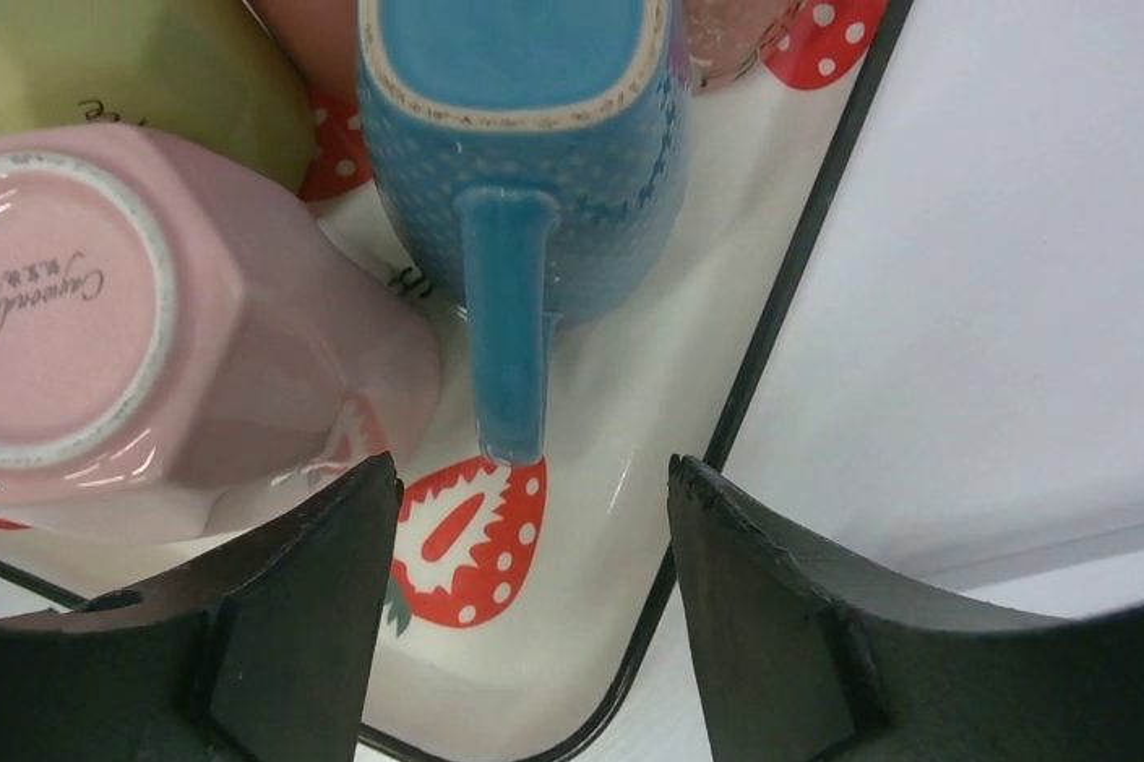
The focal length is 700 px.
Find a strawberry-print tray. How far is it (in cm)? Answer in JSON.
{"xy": [533, 543], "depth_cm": 20.8}
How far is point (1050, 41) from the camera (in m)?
0.215
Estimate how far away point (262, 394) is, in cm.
11.5
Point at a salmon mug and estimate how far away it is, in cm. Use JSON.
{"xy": [127, 339], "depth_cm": 10.3}
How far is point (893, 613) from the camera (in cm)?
6.7
